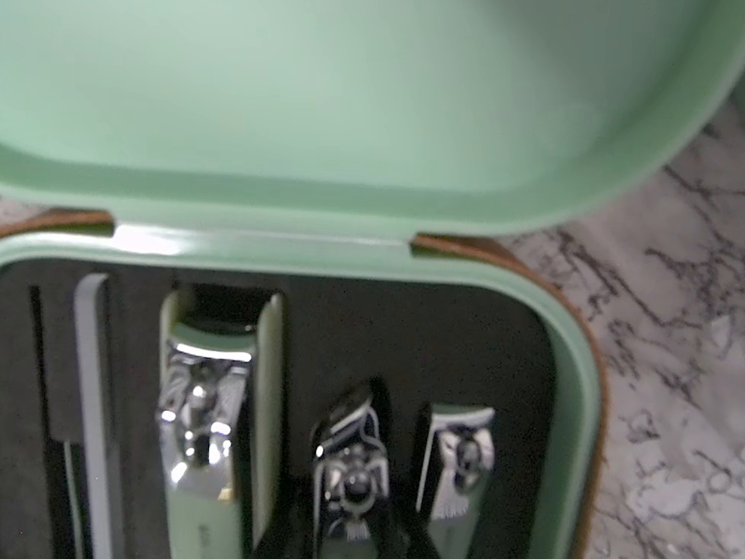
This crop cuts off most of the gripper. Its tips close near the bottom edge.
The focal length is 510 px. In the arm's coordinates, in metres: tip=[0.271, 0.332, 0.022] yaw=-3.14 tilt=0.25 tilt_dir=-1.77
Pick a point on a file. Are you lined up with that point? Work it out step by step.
File: at (98, 465)
Going straight down, the gripper lands at: (348, 485)
Error right in the image ≈ -0.043 m
Error up in the image ≈ 0.016 m
Image right, in the arm's axes = (cos(yaw), sin(yaw)) = (cos(-3.14), sin(-3.14)) = (-1.000, -0.002)
Image up, in the arm's axes = (-sin(yaw), cos(yaw)) = (0.002, -1.000)
Move = error right × image right + error up × image up = -0.043 × (-1.000, -0.002) + 0.016 × (0.002, -1.000) = (0.043, -0.016) m
Target = tip + move = (0.271, 0.332) + (0.043, -0.016) = (0.314, 0.316) m
Length of the move = √(0.043² + (-0.016)²) = 0.046 m
Lined up (within 0.02 m)? 0.046 ≥ 0.02, so no
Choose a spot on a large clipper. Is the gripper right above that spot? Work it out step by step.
Large clipper: at (208, 465)
Going straight down, the gripper lands at: (348, 485)
Error right in the image ≈ -0.023 m
Error up in the image ≈ 0.019 m
Image right, in the arm's axes = (cos(yaw), sin(yaw)) = (cos(-3.14), sin(-3.14)) = (-1.000, -0.002)
Image up, in the arm's axes = (-sin(yaw), cos(yaw)) = (0.002, -1.000)
Move = error right × image right + error up × image up = -0.023 × (-1.000, -0.002) + 0.019 × (0.002, -1.000) = (0.023, -0.019) m
Target = tip + move = (0.271, 0.332) + (0.023, -0.019) = (0.294, 0.313) m
Length of the move = √(0.023² + (-0.019)²) = 0.030 m
Lined up (within 0.02 m)? 0.030 ≥ 0.02, so no
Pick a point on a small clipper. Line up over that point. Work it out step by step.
Small clipper: at (457, 472)
Going straight down, the gripper lands at: (348, 485)
Error right in the image ≈ 0.018 m
Error up in the image ≈ 0.014 m
Image right, in the arm's axes = (cos(yaw), sin(yaw)) = (cos(-3.14), sin(-3.14)) = (-1.000, -0.002)
Image up, in the arm's axes = (-sin(yaw), cos(yaw)) = (0.002, -1.000)
Move = error right × image right + error up × image up = 0.018 × (-1.000, -0.002) + 0.014 × (0.002, -1.000) = (-0.018, -0.014) m
Target = tip + move = (0.271, 0.332) + (-0.018, -0.014) = (0.253, 0.318) m
Length of the move = √((-0.018)² + (-0.014)²) = 0.023 m
Lined up to begin with (within 0.02 m)? 0.023 ≥ 0.02, so no
